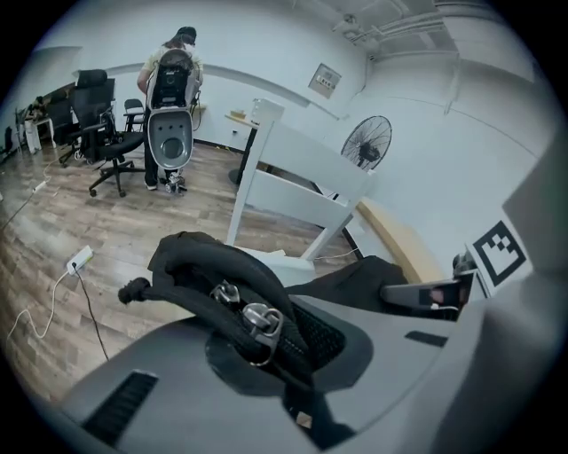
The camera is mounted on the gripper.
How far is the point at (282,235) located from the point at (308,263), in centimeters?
about 76.6 centimeters
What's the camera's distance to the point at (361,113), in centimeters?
about 171.6 centimeters
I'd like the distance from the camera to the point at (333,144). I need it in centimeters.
about 231.3 centimeters
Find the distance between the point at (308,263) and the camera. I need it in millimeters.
about 578 millimeters
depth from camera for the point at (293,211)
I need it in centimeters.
about 41.8 centimeters
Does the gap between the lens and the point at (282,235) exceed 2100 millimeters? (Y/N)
N
